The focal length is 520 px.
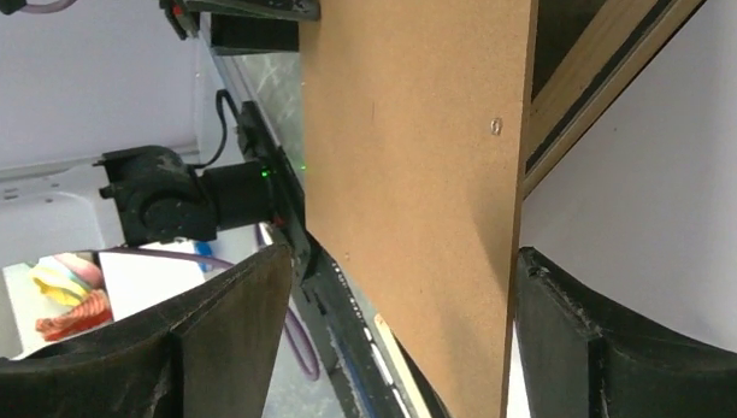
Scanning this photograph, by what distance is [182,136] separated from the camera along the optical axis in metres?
0.844

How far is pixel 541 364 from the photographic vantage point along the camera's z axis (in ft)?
0.356

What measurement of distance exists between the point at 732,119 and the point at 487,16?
0.280 feet

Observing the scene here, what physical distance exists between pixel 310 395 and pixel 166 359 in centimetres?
55.2

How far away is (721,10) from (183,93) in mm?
742

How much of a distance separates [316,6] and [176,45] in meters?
0.446

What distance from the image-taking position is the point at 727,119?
155 millimetres

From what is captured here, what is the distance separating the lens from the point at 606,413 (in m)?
0.071

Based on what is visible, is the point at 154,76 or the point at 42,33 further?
the point at 154,76

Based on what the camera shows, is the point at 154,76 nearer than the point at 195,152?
Yes

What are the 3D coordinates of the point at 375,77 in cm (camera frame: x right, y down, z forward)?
(0.4, -6.4, 25.2)

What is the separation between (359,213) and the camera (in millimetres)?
295

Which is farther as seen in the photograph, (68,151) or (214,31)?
(68,151)

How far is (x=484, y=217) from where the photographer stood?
0.531ft

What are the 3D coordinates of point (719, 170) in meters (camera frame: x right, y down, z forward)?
(0.116, -0.013, 0.160)

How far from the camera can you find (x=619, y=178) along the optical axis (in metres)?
0.195

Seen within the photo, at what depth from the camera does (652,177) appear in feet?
0.598

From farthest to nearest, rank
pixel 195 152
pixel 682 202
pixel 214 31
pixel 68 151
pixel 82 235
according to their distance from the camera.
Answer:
pixel 195 152
pixel 68 151
pixel 82 235
pixel 214 31
pixel 682 202

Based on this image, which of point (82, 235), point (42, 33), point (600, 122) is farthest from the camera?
point (42, 33)

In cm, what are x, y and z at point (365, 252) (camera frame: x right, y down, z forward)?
(-0.1, 2.4, 29.1)

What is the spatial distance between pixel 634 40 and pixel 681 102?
0.027 metres

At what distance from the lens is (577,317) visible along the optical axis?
0.088 m

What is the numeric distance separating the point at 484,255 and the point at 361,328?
0.961ft
